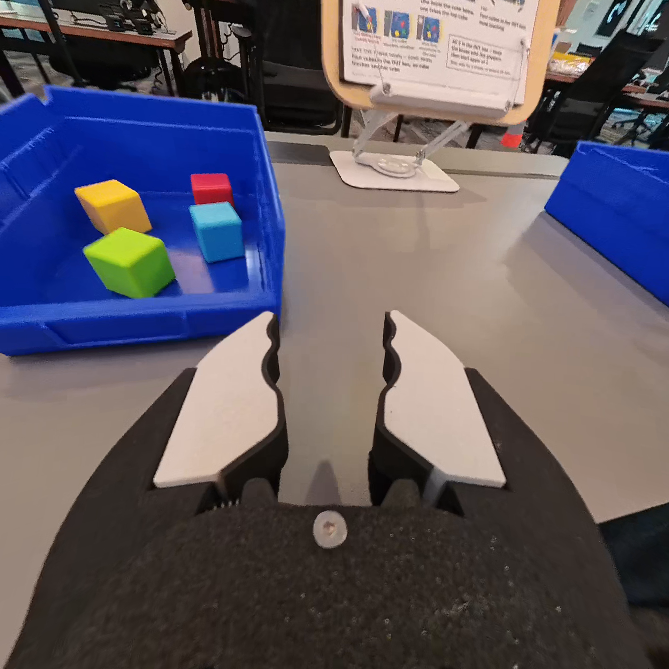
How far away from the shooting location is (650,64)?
265.3cm

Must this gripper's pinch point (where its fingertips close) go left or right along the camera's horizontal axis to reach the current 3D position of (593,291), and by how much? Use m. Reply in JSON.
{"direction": "right", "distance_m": 0.329}

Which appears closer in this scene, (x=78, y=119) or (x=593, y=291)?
(x=78, y=119)

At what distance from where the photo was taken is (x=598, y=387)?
25.2 cm

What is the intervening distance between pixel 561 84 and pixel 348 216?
3.185 metres

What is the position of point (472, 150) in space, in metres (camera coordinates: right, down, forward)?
(0.350, -0.465, 0.710)

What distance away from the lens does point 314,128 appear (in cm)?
167.5

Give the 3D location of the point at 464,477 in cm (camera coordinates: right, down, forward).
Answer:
(2.8, 3.1, 6.1)

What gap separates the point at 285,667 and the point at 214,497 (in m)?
0.033

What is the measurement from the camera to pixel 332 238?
1.183 feet

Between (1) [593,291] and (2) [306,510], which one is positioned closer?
(2) [306,510]

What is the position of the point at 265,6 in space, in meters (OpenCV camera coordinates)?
(-0.313, -1.485, 1.269)

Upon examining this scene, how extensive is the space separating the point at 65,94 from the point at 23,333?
0.293 meters

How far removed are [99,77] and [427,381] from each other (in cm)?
309.3

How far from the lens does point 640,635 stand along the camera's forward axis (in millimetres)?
226

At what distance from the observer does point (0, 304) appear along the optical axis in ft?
0.670

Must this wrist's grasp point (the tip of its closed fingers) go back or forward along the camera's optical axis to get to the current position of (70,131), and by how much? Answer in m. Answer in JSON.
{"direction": "forward", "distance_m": 0.166}

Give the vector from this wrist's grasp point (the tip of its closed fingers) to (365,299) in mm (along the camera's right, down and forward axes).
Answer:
(34, -27, 148)

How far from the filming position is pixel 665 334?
1.034ft

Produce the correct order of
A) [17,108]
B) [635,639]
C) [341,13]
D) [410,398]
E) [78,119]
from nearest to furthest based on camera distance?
[635,639] → [410,398] → [17,108] → [78,119] → [341,13]

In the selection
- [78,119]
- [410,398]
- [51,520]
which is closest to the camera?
[410,398]

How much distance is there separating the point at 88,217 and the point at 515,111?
59.9 cm

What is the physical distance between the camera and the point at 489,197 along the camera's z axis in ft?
1.713

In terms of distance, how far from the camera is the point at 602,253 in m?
0.419

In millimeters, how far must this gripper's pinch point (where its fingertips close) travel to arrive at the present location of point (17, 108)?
350

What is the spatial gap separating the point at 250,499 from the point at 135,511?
2.2 centimetres

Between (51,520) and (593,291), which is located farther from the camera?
(593,291)
